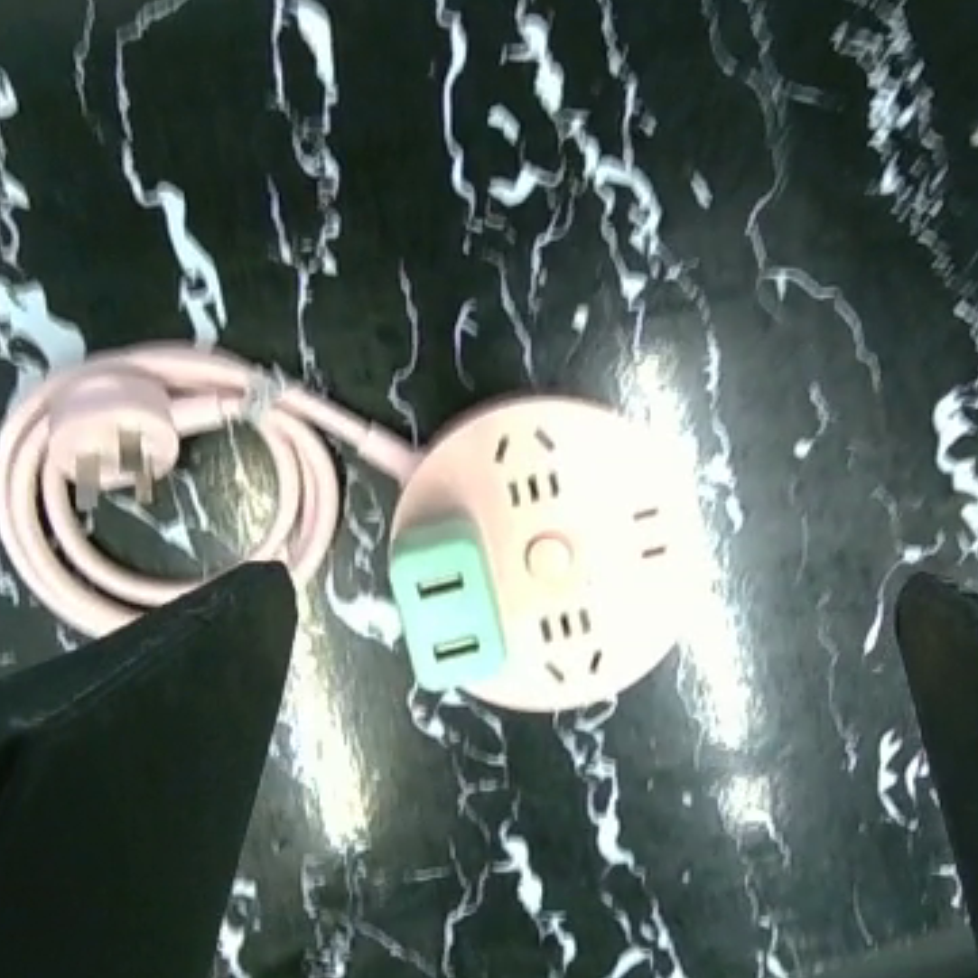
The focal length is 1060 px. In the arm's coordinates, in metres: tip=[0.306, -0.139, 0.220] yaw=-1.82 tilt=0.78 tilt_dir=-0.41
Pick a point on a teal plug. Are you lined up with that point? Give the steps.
Teal plug: at (440, 575)
Where the gripper would land if lowered vertically: (511, 467)
Error right in the image ≈ -0.022 m
Error up in the image ≈ -0.024 m
Image right, in the arm's axes = (cos(yaw), sin(yaw)) = (cos(-1.82), sin(-1.82)) = (-0.247, -0.969)
Image up, in the arm's axes = (-sin(yaw), cos(yaw)) = (0.969, -0.247)
Move = error right * image right + error up * image up = -0.022 * (-0.247, -0.969) + (-0.024) * (0.969, -0.247) = (-0.018, 0.027) m
Goal = tip + move = (0.306, -0.139) + (-0.018, 0.027) = (0.288, -0.112) m
Distance to move = sqrt((-0.018)^2 + 0.027^2) = 0.032 m
Lined up (within 0.02 m)? 0.032 >= 0.02, so no
